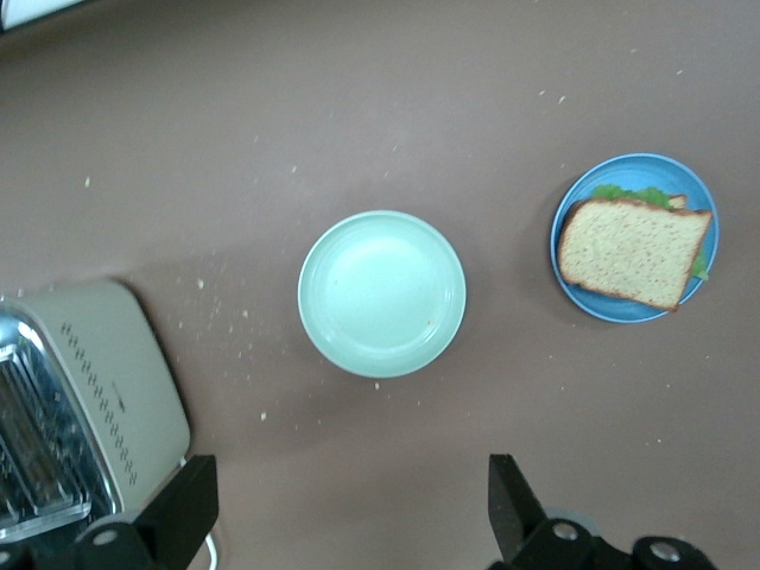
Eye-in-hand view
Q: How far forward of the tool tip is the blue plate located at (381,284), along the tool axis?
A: 15.8 in
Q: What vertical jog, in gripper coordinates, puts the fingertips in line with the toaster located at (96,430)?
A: Down by 3.4 in
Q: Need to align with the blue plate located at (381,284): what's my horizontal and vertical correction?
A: Right by 0.3 in / up by 1.3 in
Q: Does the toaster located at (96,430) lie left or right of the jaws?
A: Left
